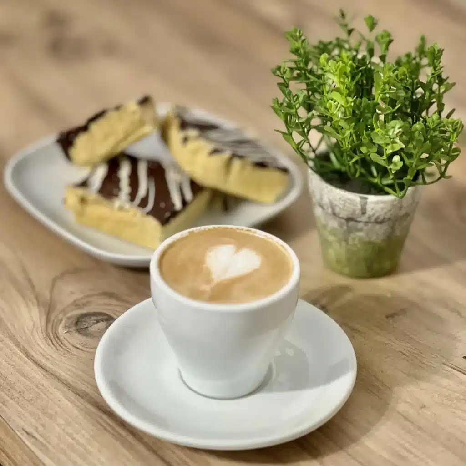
<question>How wide do my fingers need to spread to hold the ceramic plant pot? Report lengths in centimetres. Round it. Reply in plain English.</question>
<answer>Close to 7 centimeters.</answer>
<question>Estimate the distance between the camera and the ceramic plant pot. Report lengths in centimetres. Round it. Reply in plain English.</question>
<answer>It's roughly 71 centimeters from the lens.</answer>
<question>What is the length of the white rectangular plate at its widest or tallest, whichever is longer? Report lengths in centimetres. Round it. Reply in plain English.</question>
<answer>It's about 22 centimeters long.</answer>
